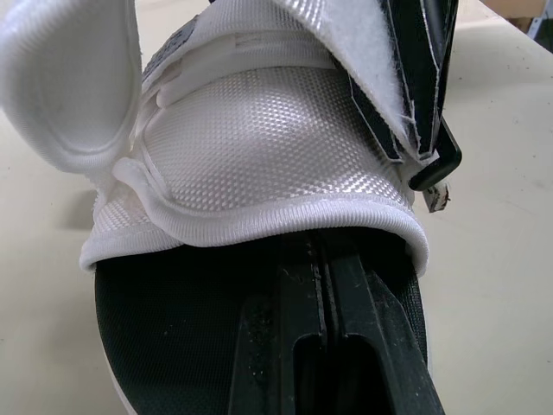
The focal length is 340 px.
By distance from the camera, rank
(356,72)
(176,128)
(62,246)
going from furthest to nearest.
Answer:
(62,246) → (176,128) → (356,72)

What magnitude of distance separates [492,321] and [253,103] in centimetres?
9.3

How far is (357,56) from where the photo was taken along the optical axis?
0.202ft

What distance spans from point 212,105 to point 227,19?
0.02 m

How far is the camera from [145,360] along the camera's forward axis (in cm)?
8.3

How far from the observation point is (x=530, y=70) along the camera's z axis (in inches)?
7.75

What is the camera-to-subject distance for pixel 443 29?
0.06 metres

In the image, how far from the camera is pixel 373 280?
0.07 m

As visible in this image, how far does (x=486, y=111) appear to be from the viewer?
172 millimetres

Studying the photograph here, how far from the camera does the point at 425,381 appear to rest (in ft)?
0.17

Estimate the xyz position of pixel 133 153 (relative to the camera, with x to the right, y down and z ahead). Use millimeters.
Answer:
(-41, -15, 96)

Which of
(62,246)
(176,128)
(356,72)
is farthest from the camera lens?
(62,246)

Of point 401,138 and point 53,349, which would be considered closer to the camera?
point 401,138

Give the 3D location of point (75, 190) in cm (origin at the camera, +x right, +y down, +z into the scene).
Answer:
(-9.6, -0.8, 16.0)

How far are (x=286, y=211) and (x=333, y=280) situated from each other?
0.02 m

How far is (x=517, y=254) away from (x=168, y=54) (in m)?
0.13

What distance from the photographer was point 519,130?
0.525 feet

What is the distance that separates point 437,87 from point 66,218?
0.499 feet

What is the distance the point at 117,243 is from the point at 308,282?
0.175ft

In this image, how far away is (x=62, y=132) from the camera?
6.9 centimetres

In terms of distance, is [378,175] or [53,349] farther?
[53,349]

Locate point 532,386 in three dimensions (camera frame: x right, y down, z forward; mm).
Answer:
(67, 47, 88)
